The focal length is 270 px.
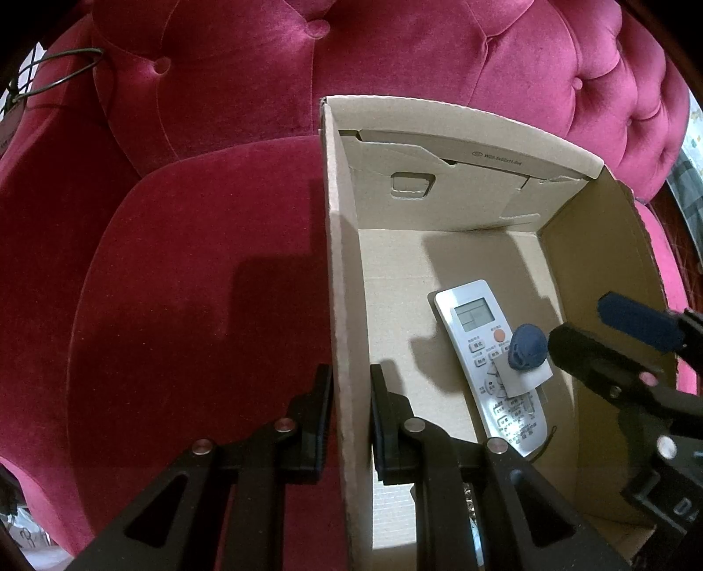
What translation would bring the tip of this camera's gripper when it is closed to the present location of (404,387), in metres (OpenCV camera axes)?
(0.038, 0.022, 0.039)

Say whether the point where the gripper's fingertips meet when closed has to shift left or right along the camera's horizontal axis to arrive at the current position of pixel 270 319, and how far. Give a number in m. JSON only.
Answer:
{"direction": "left", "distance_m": 0.054}

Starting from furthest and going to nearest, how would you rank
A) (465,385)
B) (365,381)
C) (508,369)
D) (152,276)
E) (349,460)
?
(152,276)
(465,385)
(508,369)
(365,381)
(349,460)

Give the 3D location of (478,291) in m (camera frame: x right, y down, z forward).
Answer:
(0.096, -0.007, 0.182)

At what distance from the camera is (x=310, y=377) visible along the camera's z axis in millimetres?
171

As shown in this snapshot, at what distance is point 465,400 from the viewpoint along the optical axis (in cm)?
16.6

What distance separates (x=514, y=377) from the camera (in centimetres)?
13.9

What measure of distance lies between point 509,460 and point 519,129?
0.163 metres

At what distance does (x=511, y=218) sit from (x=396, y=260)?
11.2 centimetres

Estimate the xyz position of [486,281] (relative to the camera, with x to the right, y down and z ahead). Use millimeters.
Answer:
(112, -16, 198)

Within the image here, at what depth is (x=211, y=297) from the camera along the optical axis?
192mm

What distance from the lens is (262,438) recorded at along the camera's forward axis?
7.0 cm

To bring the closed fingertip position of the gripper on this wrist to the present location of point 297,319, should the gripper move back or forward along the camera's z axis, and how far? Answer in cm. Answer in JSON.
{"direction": "forward", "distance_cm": 5.6}

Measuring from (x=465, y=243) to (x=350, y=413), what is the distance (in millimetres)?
190

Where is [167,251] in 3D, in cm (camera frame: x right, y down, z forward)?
(-16.7, -4.6, 20.9)

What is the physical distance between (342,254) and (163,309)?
186 mm

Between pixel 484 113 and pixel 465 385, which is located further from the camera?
pixel 465 385

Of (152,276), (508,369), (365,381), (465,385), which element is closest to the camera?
(365,381)

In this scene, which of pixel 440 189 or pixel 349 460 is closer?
pixel 349 460

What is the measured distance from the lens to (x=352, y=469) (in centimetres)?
6.1

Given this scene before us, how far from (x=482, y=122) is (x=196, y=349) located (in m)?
0.238

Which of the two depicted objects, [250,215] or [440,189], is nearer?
[440,189]

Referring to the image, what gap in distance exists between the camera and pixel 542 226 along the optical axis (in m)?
0.205

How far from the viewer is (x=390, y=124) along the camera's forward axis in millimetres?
118

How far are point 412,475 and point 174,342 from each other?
190 mm

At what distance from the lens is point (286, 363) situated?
175 millimetres

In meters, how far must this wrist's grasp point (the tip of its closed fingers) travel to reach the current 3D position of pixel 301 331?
0.063
